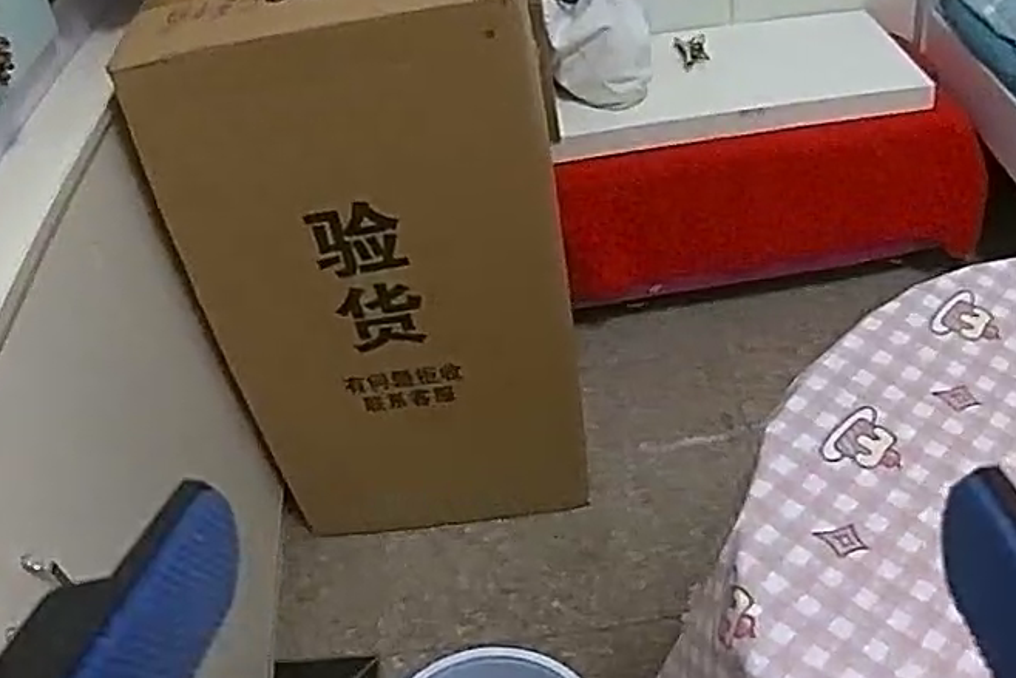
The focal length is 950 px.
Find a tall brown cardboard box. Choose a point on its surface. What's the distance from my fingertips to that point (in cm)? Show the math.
Where the fingertips would meet: at (583, 475), depth ≈ 13.1 cm
Tall brown cardboard box: at (332, 111), depth ≈ 93.5 cm
Forward = object depth - fingertip depth = 93.5 - 13.1 = 80.4 cm
Right of the fingertips ≈ -25.6 cm
Down from the fingertips ≈ -15.2 cm
Total distance = sqrt(forward^2 + right^2 + down^2) = sqrt(80.4^2 + (-25.6)^2 + (-15.2)^2) = 85.7 cm
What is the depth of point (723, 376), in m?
1.563
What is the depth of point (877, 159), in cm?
150.8
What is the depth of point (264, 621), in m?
1.146
